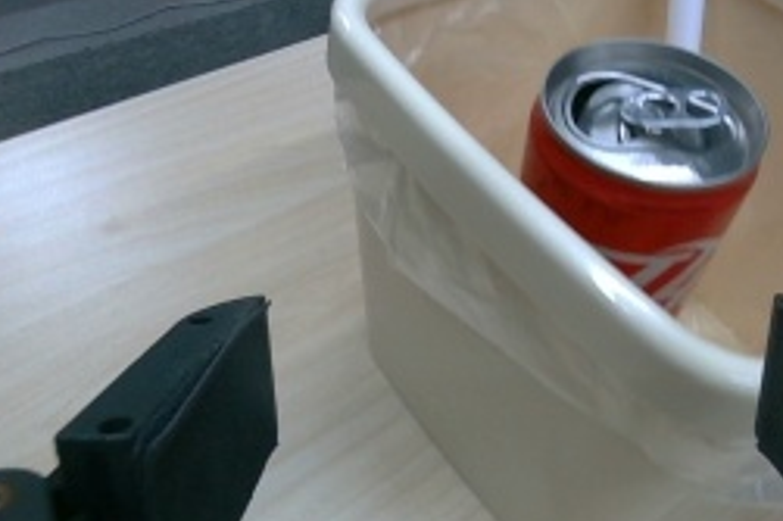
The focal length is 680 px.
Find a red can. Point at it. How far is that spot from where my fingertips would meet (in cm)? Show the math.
Where the fingertips would meet: pixel (525, 335), depth ≈ 11.4 cm
Red can: pixel (650, 123), depth ≈ 15.8 cm
Forward = object depth - fingertip depth = 15.8 - 11.4 = 4.4 cm
Right of the fingertips ≈ 3.3 cm
Down from the fingertips ≈ -4.7 cm
Total distance = sqrt(forward^2 + right^2 + down^2) = sqrt(4.4^2 + 3.3^2 + (-4.7)^2) = 7.2 cm
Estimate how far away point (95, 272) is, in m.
0.299
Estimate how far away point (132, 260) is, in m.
0.305
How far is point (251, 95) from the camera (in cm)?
38.3
